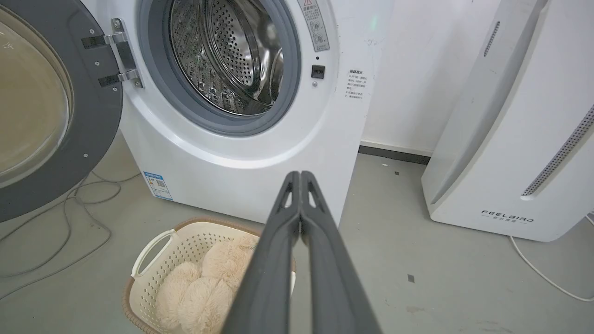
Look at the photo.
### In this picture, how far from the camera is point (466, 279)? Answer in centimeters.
Approx. 58.6 centimetres

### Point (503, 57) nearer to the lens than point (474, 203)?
Yes

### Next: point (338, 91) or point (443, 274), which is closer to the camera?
Point (338, 91)

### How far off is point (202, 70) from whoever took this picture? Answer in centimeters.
Approx. 65.2 centimetres

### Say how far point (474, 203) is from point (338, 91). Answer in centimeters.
Approx. 55.3 centimetres

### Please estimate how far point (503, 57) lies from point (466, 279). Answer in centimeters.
Approx. 55.1 centimetres

